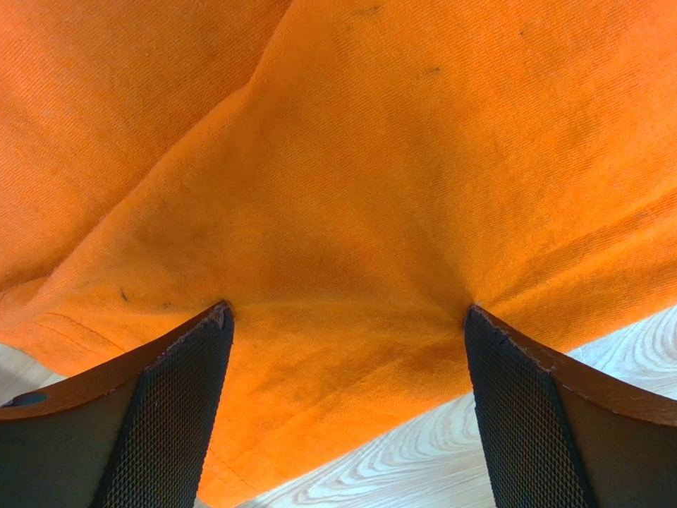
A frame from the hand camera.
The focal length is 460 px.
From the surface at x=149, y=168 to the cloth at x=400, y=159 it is 6.9 cm.
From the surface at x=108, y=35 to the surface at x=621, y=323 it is 16.3 cm.
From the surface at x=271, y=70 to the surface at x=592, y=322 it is 11.9 cm.
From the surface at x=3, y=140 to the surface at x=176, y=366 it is 8.3 cm.
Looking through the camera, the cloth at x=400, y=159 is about 11.8 cm away.
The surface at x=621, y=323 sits 13.8 cm from the camera.
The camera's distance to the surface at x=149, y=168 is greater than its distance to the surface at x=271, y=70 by 2.1 cm.
